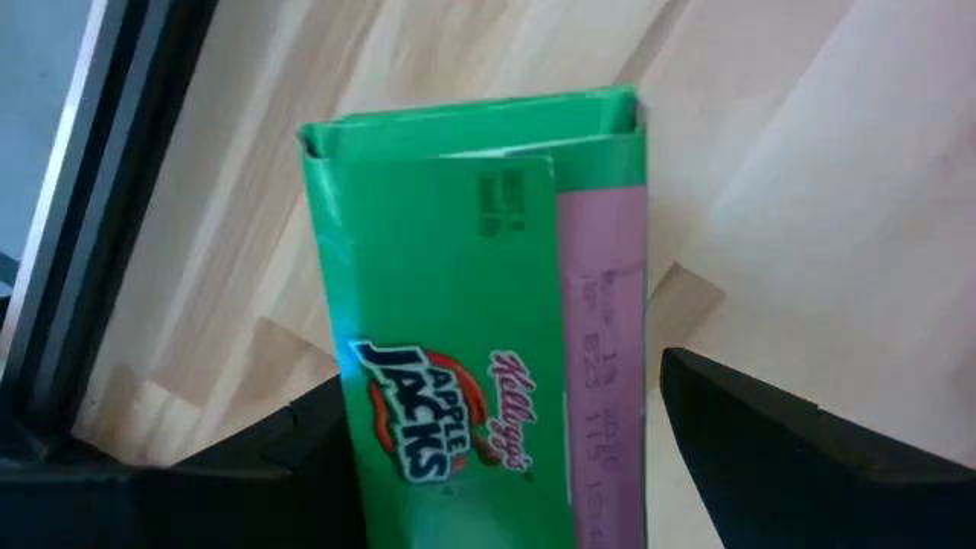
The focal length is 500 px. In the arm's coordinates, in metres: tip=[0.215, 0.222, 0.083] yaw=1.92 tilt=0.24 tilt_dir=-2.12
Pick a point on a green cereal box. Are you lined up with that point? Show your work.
Green cereal box: pixel (473, 305)
Going straight down, the gripper lands at: (537, 365)
Error right in the picture ≈ -0.004 m
Error up in the picture ≈ 0.024 m
Picture right, in the arm's axes = (cos(yaw), sin(yaw)) = (cos(1.92), sin(1.92)) = (-0.342, 0.940)
Picture up, in the arm's axes = (-sin(yaw), cos(yaw)) = (-0.940, -0.342)
Move = error right · picture right + error up · picture up = -0.004 · (-0.342, 0.940) + 0.024 · (-0.940, -0.342) = (-0.021, -0.012) m
New position = tip + move = (0.215, 0.222) + (-0.021, -0.012) = (0.194, 0.210) m
Distance to move = √((-0.021)² + (-0.012)²) = 0.024 m
Lined up (within 0.02 m)? 0.024 ≥ 0.02, so no
